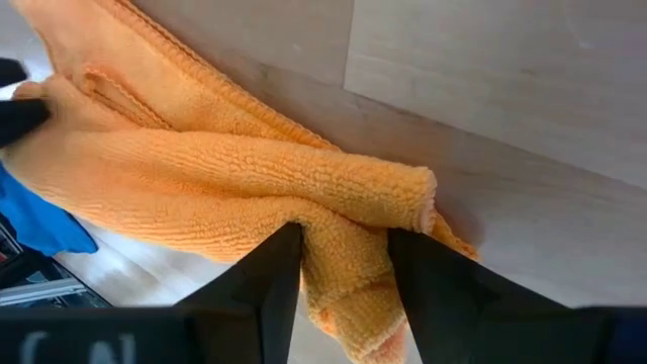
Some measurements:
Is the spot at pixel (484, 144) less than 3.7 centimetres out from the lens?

no

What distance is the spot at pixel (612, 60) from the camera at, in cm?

6.2

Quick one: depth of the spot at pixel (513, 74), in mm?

72

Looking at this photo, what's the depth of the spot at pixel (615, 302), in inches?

3.5

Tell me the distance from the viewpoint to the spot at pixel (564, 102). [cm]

7.0

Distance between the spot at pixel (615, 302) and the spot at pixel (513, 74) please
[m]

0.070

